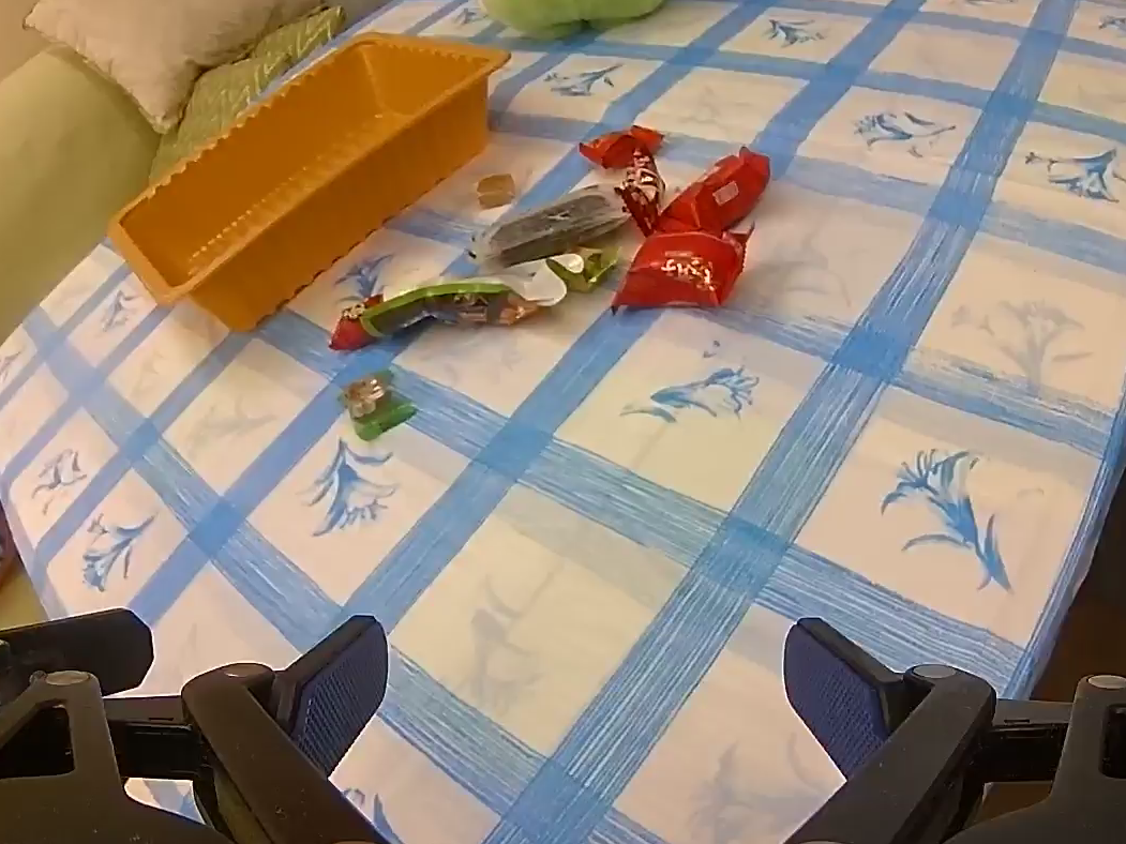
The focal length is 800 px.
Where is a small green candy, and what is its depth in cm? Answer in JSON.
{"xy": [373, 401], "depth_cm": 37.9}
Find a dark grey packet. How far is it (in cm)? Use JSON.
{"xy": [552, 227], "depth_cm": 40.4}
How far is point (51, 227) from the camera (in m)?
1.209
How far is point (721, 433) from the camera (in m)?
0.323
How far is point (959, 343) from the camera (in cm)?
31.5
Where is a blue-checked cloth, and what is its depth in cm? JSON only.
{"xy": [750, 448], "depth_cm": 31.5}
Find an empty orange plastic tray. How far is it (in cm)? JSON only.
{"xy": [180, 243], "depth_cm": 56.1}
